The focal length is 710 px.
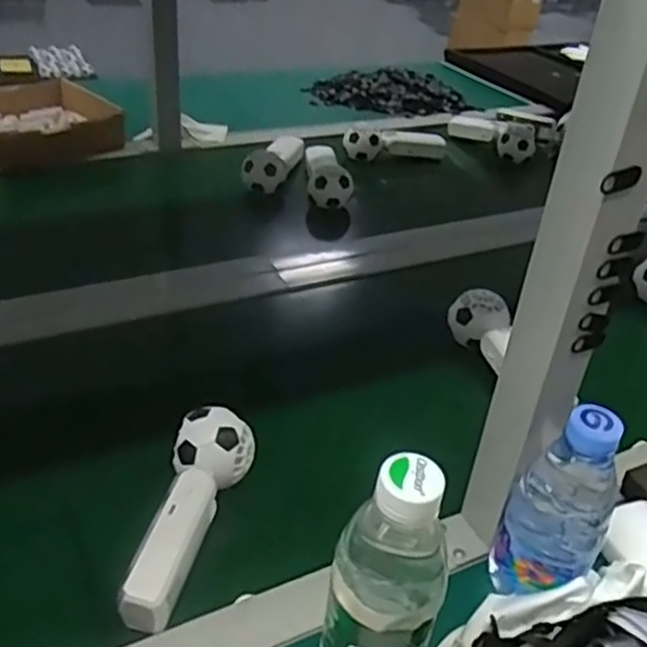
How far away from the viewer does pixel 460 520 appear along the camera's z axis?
55.0 centimetres

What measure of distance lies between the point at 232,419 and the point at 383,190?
77.2cm

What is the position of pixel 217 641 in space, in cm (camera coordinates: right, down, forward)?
(-7.1, 21.2, 47.0)

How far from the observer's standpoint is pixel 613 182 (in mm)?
372

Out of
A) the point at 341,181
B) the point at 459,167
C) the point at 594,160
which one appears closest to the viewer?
the point at 594,160

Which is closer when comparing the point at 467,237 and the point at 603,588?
the point at 603,588

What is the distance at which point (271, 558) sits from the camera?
0.708 m

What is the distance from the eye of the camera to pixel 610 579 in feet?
1.564

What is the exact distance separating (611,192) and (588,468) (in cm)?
17.1

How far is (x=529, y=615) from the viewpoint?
466mm

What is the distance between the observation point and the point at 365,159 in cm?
117.7

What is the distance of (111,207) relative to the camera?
1.154 metres

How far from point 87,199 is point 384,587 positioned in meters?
0.929

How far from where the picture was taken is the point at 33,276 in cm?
114.0

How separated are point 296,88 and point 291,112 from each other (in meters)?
0.101

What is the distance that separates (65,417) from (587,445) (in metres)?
0.763

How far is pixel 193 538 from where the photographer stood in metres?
0.493

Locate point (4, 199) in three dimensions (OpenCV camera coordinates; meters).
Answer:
(-0.476, -0.185, 1.059)

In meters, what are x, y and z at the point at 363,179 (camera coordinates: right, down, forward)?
(0.068, -0.243, 1.200)

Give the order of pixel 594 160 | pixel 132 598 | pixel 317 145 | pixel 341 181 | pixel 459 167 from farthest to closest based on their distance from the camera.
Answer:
pixel 459 167
pixel 317 145
pixel 341 181
pixel 132 598
pixel 594 160

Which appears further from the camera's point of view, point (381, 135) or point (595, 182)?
point (381, 135)

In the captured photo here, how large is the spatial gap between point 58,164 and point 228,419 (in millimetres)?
696

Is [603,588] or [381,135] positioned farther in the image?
[381,135]
